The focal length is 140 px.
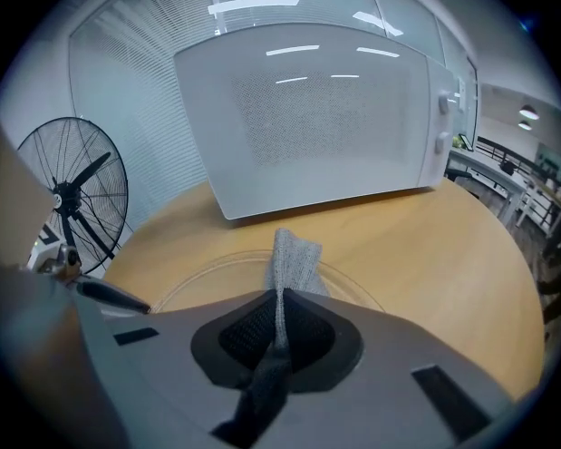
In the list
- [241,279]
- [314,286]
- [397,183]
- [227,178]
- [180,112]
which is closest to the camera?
[314,286]

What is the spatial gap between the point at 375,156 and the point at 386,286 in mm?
171

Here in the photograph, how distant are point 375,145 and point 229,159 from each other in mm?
198

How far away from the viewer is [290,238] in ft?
0.43

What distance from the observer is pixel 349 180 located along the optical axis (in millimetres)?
184

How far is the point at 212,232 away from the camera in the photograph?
233 mm

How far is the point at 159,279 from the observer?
163 mm

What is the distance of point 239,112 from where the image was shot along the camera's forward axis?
124mm

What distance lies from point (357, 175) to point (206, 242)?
0.861 feet

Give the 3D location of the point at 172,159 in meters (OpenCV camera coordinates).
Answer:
(-0.603, -0.364, 0.605)

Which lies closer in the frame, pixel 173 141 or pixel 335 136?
pixel 335 136

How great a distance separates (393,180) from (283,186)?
0.616 feet

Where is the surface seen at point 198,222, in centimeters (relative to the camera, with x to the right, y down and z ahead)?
(-17.8, -0.4, 27.3)

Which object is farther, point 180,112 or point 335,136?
point 180,112

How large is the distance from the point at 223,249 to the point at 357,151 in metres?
0.24

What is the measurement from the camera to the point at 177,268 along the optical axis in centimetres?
17.8

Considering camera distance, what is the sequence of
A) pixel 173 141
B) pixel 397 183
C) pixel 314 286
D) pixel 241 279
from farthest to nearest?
1. pixel 173 141
2. pixel 397 183
3. pixel 241 279
4. pixel 314 286

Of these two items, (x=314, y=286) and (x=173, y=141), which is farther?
(x=173, y=141)

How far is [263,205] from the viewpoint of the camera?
19.9 cm

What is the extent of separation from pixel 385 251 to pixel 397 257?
0.01 m

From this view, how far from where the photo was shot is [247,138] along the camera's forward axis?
5.62 inches

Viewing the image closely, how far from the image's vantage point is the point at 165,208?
0.43m

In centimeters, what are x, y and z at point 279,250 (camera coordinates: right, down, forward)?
(-0.1, 2.4, 12.2)
